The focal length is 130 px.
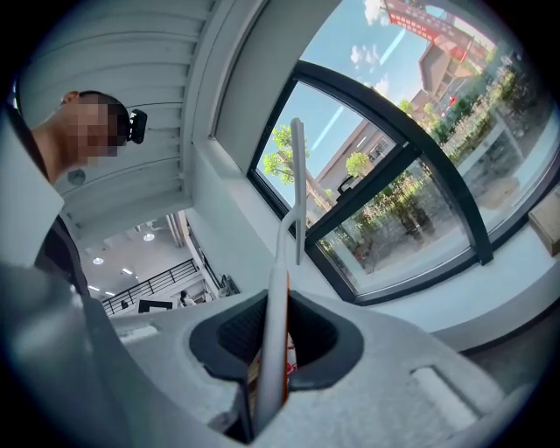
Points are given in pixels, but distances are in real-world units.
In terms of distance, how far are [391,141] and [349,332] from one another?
73.2 cm

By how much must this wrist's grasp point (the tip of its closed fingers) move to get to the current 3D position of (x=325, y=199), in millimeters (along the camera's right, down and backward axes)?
(282, -217, -677)

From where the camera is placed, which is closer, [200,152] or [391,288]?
[391,288]

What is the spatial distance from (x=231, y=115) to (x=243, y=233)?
1018 millimetres

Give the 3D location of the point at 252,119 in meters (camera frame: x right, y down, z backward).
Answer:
(-0.202, -0.755, -0.773)

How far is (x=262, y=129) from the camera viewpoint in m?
0.754

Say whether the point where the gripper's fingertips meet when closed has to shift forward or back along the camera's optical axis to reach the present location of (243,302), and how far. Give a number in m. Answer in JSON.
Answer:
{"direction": "back", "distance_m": 0.029}

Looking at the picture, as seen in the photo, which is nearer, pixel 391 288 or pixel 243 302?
pixel 243 302

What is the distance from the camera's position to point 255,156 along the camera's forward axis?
3.138ft

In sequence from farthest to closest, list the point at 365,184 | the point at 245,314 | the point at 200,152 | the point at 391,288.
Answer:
the point at 200,152
the point at 391,288
the point at 365,184
the point at 245,314

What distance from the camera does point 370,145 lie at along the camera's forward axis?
0.509 meters

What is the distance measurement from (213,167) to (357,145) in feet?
3.362

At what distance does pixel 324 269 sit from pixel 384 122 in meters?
0.903

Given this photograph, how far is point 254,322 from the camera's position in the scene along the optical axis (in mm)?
78

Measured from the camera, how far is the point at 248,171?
1.061 metres

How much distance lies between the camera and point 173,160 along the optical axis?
1329mm

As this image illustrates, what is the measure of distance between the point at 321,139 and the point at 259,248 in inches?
30.32

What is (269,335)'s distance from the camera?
73mm

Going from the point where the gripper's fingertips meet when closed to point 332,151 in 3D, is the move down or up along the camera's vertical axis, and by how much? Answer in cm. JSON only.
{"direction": "up", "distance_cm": 46.8}

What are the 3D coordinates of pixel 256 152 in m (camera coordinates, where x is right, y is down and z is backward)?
(-0.187, -0.569, -0.934)

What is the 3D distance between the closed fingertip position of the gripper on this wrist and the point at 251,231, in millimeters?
778

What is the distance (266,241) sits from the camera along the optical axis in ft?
2.690

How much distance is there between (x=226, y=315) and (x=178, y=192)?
2375 mm

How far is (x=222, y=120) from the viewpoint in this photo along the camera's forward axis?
100.8cm

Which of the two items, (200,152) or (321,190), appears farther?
(200,152)

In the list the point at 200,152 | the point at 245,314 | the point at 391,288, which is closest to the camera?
the point at 245,314

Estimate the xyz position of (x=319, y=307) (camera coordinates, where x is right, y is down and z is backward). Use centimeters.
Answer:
(2.4, 5.0, -7.2)
